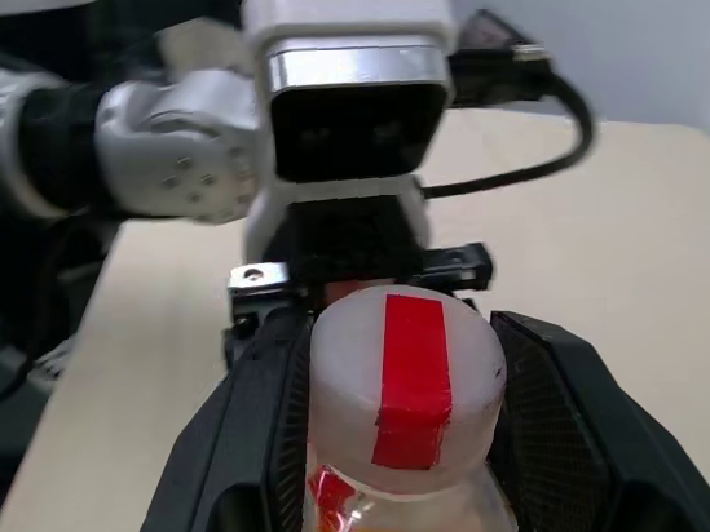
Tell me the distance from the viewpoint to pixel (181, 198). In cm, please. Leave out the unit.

23.8

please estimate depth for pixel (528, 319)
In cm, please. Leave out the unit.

9.1

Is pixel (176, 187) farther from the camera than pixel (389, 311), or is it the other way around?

pixel (176, 187)

